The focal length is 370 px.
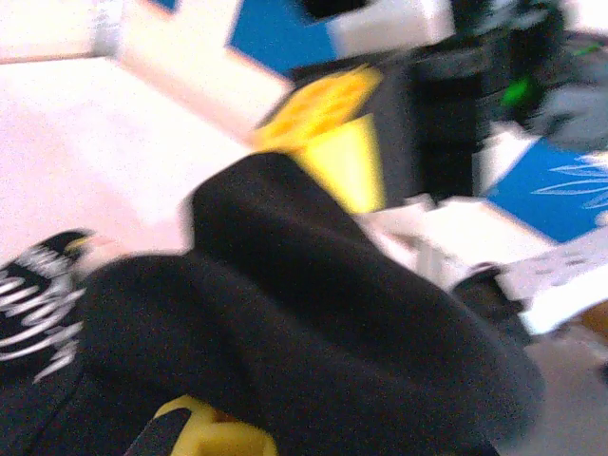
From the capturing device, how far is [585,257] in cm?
35.4

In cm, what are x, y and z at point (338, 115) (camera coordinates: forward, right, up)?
(13.3, 1.2, 4.0)

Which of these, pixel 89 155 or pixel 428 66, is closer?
pixel 428 66

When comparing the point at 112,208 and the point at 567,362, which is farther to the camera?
the point at 567,362

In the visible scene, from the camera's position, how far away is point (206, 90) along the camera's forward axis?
72.8 cm

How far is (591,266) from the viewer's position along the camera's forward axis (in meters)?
0.344

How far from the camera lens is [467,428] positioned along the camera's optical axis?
57 millimetres

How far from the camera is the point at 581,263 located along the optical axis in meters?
0.352

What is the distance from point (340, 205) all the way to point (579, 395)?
0.668m

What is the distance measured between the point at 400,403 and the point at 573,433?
2.002 feet

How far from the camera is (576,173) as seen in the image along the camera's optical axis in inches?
23.20

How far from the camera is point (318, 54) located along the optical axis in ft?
2.089

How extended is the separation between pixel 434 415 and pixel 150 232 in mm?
431

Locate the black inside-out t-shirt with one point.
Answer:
(285, 313)

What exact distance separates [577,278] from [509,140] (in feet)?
1.069

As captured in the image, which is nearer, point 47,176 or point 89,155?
point 47,176

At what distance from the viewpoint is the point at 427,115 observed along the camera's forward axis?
0.161m

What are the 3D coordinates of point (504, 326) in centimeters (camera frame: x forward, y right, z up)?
(36.3, 19.6, -9.7)
